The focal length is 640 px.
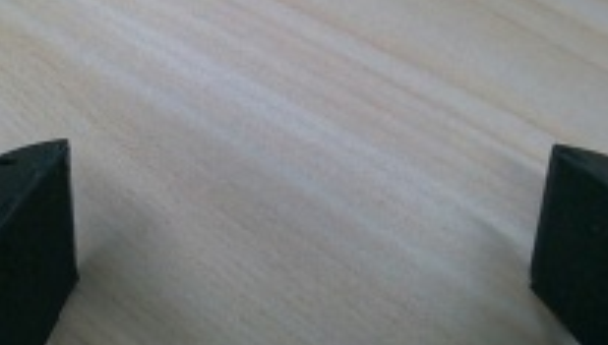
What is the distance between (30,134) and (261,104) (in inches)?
1.67

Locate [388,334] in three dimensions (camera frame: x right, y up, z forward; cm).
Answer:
(1.3, -2.5, 10.3)

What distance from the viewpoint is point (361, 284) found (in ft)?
0.347

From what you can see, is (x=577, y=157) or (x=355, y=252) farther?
(x=355, y=252)

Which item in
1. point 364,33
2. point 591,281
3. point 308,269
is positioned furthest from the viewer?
point 364,33

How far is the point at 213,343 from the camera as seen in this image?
0.326 feet

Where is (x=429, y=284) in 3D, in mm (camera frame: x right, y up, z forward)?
(20, -18, 107)

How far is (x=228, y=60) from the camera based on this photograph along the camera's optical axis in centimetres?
12.3

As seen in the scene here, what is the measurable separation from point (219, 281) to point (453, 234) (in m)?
0.040

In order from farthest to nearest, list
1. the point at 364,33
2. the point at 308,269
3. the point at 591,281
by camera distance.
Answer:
the point at 364,33
the point at 308,269
the point at 591,281

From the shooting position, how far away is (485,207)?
4.48 inches

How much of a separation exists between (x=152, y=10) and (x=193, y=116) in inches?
1.07

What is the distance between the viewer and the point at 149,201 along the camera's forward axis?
0.357ft

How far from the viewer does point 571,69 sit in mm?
129

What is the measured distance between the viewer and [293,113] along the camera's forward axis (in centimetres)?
11.9

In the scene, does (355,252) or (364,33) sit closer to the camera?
(355,252)

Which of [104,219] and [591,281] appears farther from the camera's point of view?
[104,219]

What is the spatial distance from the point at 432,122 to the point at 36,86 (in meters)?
0.075

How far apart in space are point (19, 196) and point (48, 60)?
0.205 ft

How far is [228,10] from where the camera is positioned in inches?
5.07

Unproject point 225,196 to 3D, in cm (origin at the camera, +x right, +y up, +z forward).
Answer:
(-1.4, -0.4, 11.0)

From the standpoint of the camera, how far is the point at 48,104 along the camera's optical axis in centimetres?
11.5

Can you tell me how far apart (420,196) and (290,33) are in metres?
0.041
